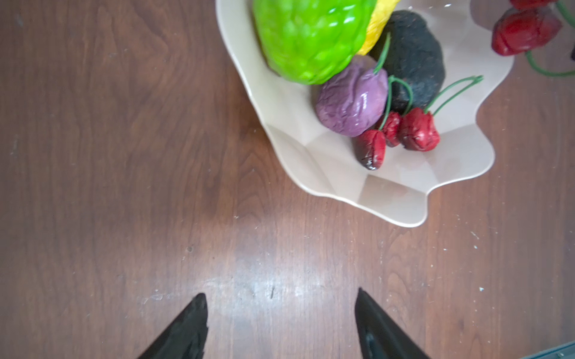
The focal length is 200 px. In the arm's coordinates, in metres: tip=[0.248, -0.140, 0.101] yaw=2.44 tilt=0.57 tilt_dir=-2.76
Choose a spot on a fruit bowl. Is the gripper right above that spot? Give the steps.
Fruit bowl: pixel (390, 191)
Going straight down, the gripper lands at: (252, 249)
Error right in the image ≈ 0.110 m
Error up in the image ≈ 0.047 m
Image right, in the arm's axes = (cos(yaw), sin(yaw)) = (cos(2.44), sin(2.44)) = (-0.764, 0.645)
Image up, in the arm's axes = (-sin(yaw), cos(yaw)) = (-0.645, -0.764)
Move = error right × image right + error up × image up = 0.110 × (-0.764, 0.645) + 0.047 × (-0.645, -0.764) = (-0.114, 0.035) m
Target = tip + move = (0.248, -0.140) + (-0.114, 0.035) = (0.134, -0.105) m
Length of the move = √((-0.114)² + 0.035²) = 0.119 m
Lined up (within 0.02 m)? 0.119 ≥ 0.02, so no
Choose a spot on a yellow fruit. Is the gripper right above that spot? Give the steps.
Yellow fruit: pixel (376, 26)
Going straight down, the gripper lands at: (252, 249)
Error right in the image ≈ 0.091 m
Error up in the image ≈ 0.170 m
Image right, in the arm's axes = (cos(yaw), sin(yaw)) = (cos(2.44), sin(2.44)) = (-0.764, 0.645)
Image up, in the arm's axes = (-sin(yaw), cos(yaw)) = (-0.645, -0.764)
Move = error right × image right + error up × image up = 0.091 × (-0.764, 0.645) + 0.170 × (-0.645, -0.764) = (-0.179, -0.071) m
Target = tip + move = (0.248, -0.140) + (-0.179, -0.071) = (0.069, -0.211) m
Length of the move = √((-0.179)² + (-0.071)²) = 0.193 m
Lined up (within 0.02 m)? 0.193 ≥ 0.02, so no
